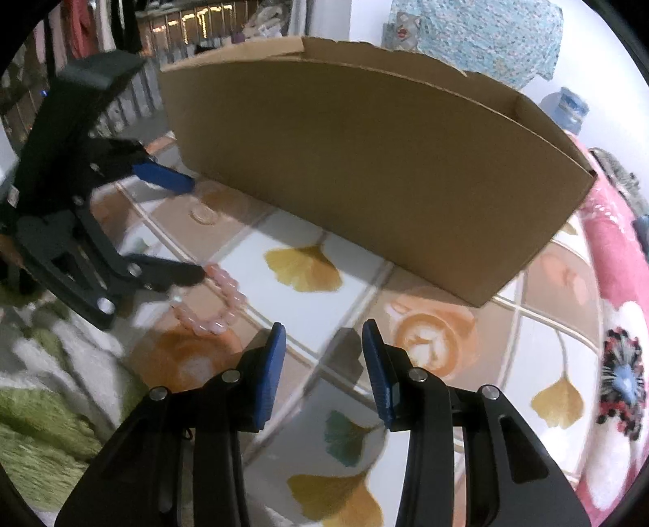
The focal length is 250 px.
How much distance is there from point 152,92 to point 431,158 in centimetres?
266.2

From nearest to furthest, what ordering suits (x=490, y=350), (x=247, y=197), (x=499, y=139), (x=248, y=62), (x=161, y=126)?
1. (x=499, y=139)
2. (x=248, y=62)
3. (x=490, y=350)
4. (x=247, y=197)
5. (x=161, y=126)

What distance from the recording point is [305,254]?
0.175 meters

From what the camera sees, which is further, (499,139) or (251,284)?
(251,284)

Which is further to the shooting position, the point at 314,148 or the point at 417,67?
the point at 417,67

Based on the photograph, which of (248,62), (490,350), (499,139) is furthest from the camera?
(490,350)

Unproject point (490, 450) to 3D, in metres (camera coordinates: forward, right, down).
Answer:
(0.042, 0.045, 0.050)

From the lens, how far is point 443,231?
12.9cm

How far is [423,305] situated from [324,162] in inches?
4.29

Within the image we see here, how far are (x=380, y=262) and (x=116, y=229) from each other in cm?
24.9

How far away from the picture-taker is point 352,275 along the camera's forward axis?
0.545 feet

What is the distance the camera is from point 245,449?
10.1 centimetres

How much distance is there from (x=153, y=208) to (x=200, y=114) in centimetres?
10.3

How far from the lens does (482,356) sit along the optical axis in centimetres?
12.9

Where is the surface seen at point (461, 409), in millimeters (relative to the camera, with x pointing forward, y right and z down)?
(62, 45, 47)

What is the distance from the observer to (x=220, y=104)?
5.48 inches

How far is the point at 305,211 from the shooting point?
18.6 centimetres

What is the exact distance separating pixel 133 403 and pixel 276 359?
0.112m

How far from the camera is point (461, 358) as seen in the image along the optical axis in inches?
5.16

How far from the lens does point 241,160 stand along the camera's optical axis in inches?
7.03

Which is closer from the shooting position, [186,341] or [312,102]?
[312,102]

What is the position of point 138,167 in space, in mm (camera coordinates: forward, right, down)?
(146, -145, -76)

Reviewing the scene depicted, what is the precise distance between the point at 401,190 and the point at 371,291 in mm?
67
